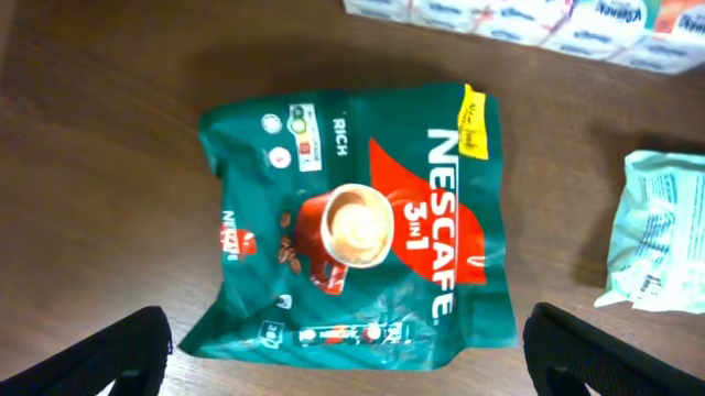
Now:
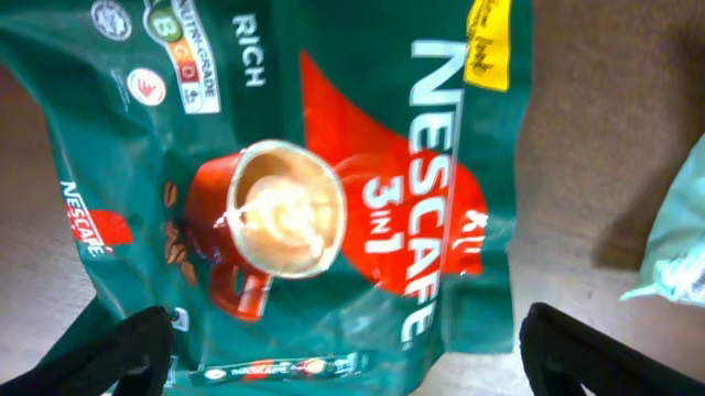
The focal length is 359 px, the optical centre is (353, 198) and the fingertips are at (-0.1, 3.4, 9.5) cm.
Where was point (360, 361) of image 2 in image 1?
[404, 331]
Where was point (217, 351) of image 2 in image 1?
[312, 316]
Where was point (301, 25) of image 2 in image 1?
[369, 123]
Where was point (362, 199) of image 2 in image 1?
[403, 214]
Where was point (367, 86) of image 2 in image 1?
[404, 153]
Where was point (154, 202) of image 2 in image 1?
[274, 226]
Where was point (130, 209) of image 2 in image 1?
[259, 230]
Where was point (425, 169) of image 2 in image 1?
[440, 199]
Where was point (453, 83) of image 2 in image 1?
[452, 152]
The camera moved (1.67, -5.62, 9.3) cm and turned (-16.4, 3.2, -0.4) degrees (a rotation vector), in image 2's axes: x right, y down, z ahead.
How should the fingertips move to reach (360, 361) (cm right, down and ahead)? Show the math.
Same point in image 1: (404, 331)
Lens distortion: small
With the camera's turn undone = (404, 331) rotated by (16.4, -3.2, 0.4) degrees = (381, 222)
Parallax in y = 222 − 361 = -139 px
Pixels from centre = 222 − 198 = 24 px
Depth = (focal length × move down − pixels from centre × move ahead) ÷ parallax = (359 × (-5.62) − 24 × 9.3) ÷ (-139) = (-2017.58 − 223.2) ÷ (-139) = -2240.78 ÷ (-139) = 16.1 cm
Right of the camera = (x − centre x) × depth ÷ focal length = (360 − 353) × 16.1 ÷ 359 = 0.3 cm
Down from the camera = (y − centre y) × depth ÷ focal length = (361 − 198) × 16.1 ÷ 359 = 7.3 cm
From the fingertips = (right, down, depth) − fingertips = (0.3, 7.3, 16.1) − (-0.1, 3.4, 9.5) = (0.4, 3.9, 6.6) cm
Would closing now pinch that exact spot? no
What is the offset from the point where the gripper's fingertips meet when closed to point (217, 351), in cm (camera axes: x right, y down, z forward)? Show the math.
Same point in image 1: (312, 316)
Lens distortion: small
With the camera's turn undone = (312, 316) rotated by (16.4, -3.2, 0.4) degrees = (294, 209)
Parallax in y = 209 − 351 = -142 px
Pixels from centre = 209 − 198 = 11 px
Depth = (focal length × move down − pixels from centre × move ahead) ÷ parallax = (359 × (-5.62) − 11 × 9.3) ÷ (-142) = (-2017.58 − 102.3) ÷ (-142) = -2119.88 ÷ (-142) = 14.9 cm
Right of the camera = (x − centre x) × depth ÷ focal length = (217 − 353) × 14.9 ÷ 359 = -5.6 cm
Down from the camera = (y − centre y) × depth ÷ focal length = (351 − 198) × 14.9 ÷ 359 = 6.4 cm
From the fingertips = (right, down, depth) − fingertips = (-5.6, 6.4, 14.9) − (-0.1, 3.4, 9.5) = (-5.5, 3.0, 5.4) cm
Would closing now pinch that exact spot? no
